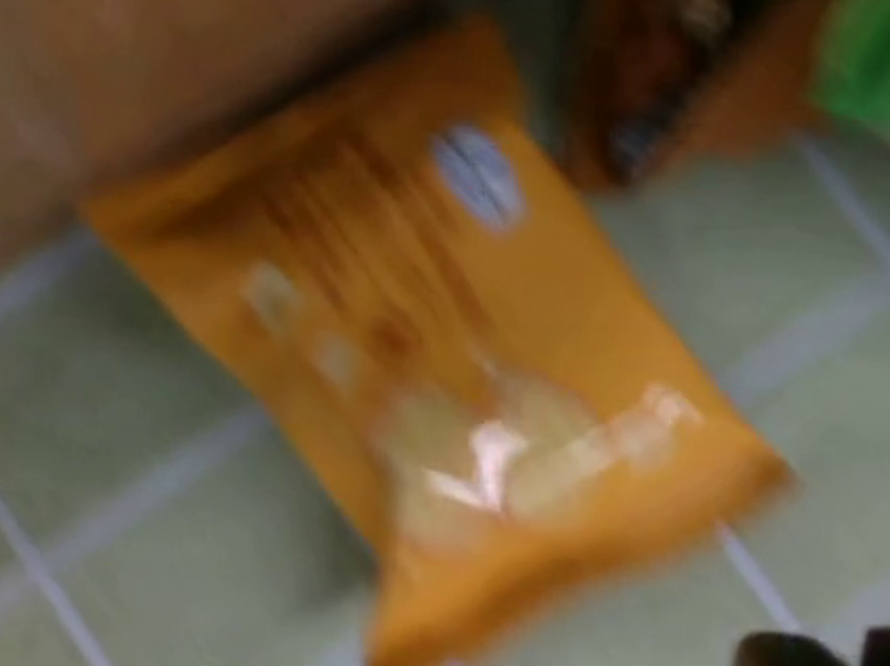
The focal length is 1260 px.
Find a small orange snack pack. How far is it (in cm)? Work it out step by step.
Position in the image: (456, 393)
Edges: (291, 106), (584, 581)
Size in the image = sqrt((584 - 291)**2 + (581 - 106)**2) = 558 px
True size ~ 8.6 cm
Distance = focal length * true size / size in the image = 1260 * 8.6 / 558 = 19.4 cm
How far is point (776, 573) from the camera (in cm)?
20.6
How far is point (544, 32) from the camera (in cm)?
21.5
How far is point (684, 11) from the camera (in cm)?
19.8
